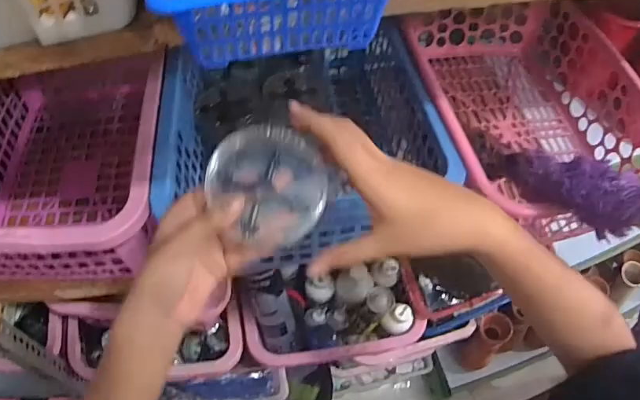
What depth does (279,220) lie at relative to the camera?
362 mm

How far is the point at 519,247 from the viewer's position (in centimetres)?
32.4

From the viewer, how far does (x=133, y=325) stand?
1.101 feet

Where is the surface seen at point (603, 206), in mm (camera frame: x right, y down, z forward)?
(245, 16, 366)

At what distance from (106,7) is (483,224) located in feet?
0.93

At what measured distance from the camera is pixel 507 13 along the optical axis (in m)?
0.74

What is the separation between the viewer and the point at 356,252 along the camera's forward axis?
33.2cm

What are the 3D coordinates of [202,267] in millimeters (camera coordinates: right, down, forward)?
(-91, 55, 372)

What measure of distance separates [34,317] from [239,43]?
0.74 meters

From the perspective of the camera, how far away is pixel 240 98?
638mm

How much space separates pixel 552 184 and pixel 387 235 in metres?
0.20

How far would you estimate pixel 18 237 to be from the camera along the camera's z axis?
1.365 ft

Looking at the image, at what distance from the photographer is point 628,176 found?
1.203 feet

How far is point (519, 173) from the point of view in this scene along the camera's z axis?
1.561ft

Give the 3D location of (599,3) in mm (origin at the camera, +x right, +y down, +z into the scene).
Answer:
(434, -276, 600)

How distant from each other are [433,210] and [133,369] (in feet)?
0.85
